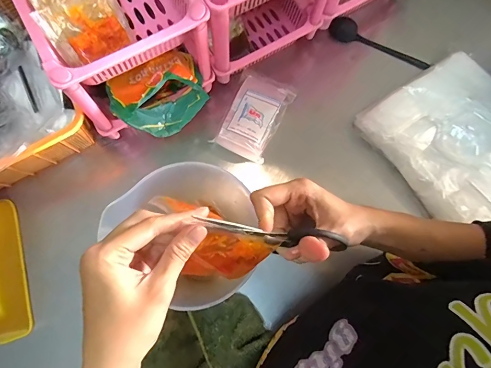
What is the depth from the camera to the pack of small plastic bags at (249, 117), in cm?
55.1
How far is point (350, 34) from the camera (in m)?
0.585
